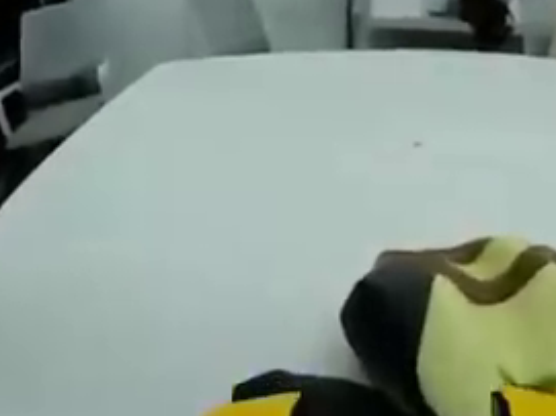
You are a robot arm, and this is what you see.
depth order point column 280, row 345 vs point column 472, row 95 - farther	point column 472, row 95
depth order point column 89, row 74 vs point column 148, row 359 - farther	point column 89, row 74
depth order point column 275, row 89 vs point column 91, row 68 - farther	point column 91, row 68
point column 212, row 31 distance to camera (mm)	1760
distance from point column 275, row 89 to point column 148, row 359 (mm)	547
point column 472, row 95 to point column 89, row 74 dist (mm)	1720
